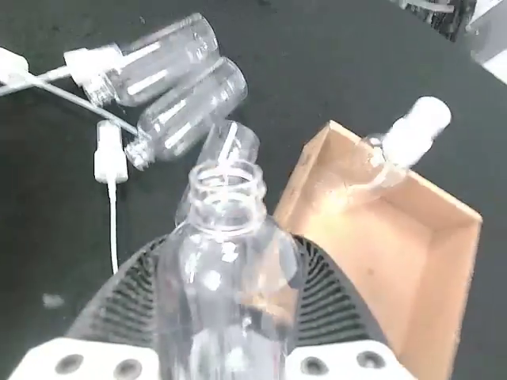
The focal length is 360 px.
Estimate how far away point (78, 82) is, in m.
0.275
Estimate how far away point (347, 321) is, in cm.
8.7
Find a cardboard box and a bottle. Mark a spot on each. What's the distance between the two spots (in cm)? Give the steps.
Cardboard box: at (404, 245), depth: about 32.8 cm
Bottle: at (182, 116), depth: about 28.7 cm
Offset across the image: about 22.4 cm
Depth offset = 32.8 - 28.7 = 4.1 cm
Total distance = sqrt(offset across the image^2 + depth offset^2) = sqrt(22.4^2 + 4.1^2) = 22.8 cm
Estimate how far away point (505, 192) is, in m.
0.373
